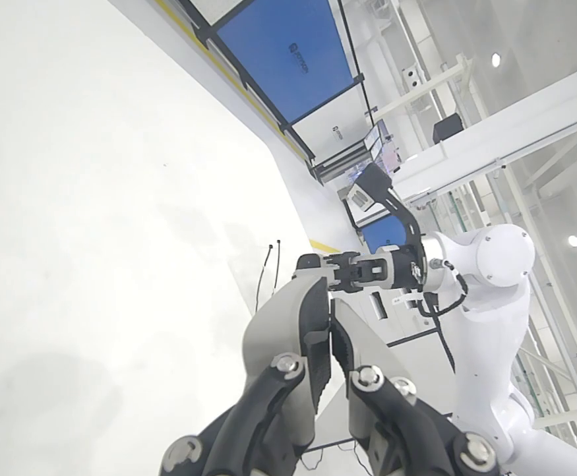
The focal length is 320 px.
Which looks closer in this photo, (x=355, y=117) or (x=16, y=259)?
(x=16, y=259)

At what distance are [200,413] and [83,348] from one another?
0.348 feet

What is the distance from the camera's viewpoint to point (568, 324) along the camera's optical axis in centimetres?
365.3

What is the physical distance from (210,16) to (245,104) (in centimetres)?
56.7

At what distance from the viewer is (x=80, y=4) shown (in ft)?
1.218

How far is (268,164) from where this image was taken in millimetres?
735

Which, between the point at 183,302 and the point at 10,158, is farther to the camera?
the point at 183,302

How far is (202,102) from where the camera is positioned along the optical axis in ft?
1.788

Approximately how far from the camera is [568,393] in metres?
3.502

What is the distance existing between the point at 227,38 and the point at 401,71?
329.6 centimetres

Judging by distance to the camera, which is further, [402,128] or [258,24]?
[402,128]

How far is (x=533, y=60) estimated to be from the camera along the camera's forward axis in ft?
11.250

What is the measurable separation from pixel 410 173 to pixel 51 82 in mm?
3514

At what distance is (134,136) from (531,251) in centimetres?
45.6

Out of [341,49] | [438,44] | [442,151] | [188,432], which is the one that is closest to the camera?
[188,432]

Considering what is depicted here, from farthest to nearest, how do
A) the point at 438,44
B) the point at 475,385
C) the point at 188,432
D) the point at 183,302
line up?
the point at 438,44, the point at 475,385, the point at 183,302, the point at 188,432

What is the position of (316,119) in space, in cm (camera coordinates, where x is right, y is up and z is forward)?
(31.2, 117.9, 334.3)

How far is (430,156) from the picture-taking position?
3.283m

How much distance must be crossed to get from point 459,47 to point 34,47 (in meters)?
5.651

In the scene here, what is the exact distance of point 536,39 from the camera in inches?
131.04

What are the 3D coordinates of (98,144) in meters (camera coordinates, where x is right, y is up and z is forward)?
(-0.166, 0.079, 0.307)

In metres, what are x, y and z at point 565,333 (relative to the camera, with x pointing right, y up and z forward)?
(4.025, -1.329, 3.684)

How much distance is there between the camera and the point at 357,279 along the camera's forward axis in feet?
1.128
